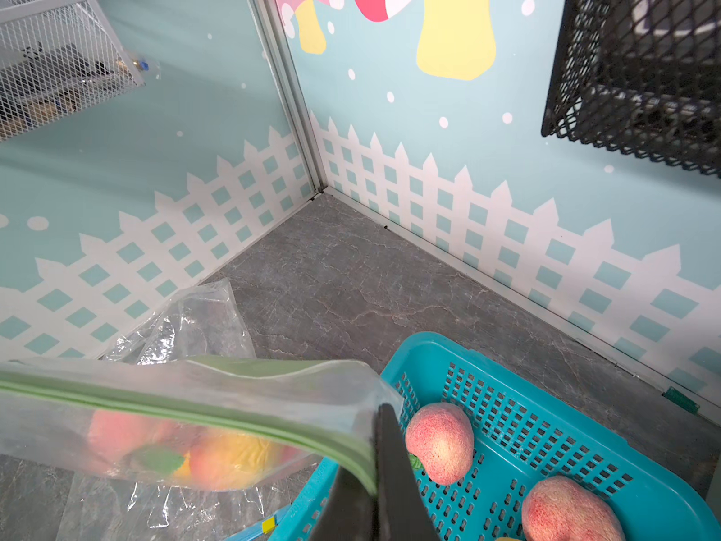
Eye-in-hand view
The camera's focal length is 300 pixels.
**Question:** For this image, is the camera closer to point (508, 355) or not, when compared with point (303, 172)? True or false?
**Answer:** True

